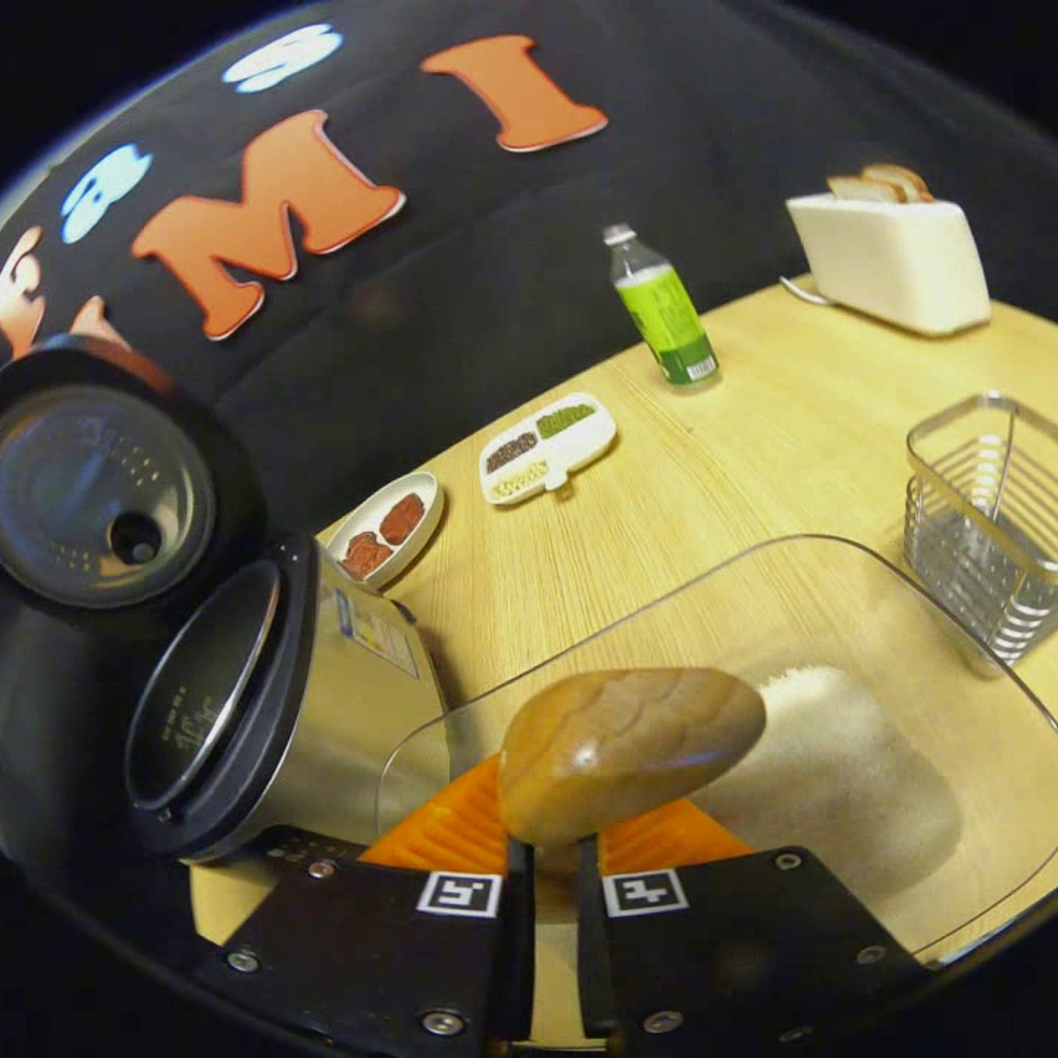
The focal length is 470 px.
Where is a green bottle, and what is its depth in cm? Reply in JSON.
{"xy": [666, 310], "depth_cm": 36.1}
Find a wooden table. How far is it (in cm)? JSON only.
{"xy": [779, 441], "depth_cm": 32.4}
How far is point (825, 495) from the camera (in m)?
0.266
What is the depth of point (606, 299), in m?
0.560
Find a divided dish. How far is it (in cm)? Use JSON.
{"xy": [548, 444], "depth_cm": 48.7}
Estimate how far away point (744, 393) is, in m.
0.394
